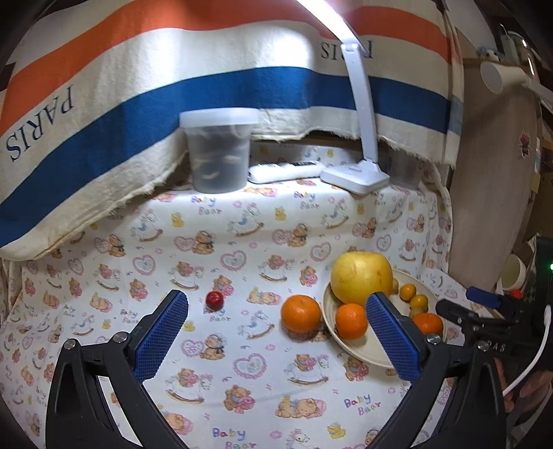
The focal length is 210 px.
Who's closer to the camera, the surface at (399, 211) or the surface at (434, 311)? It looks like the surface at (434, 311) is nearer.
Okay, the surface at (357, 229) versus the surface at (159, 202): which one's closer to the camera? The surface at (159, 202) is closer to the camera.
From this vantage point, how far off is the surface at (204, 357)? The depth is 20.3 centimeters.
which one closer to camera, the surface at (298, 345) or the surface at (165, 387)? The surface at (165, 387) is nearer the lens.
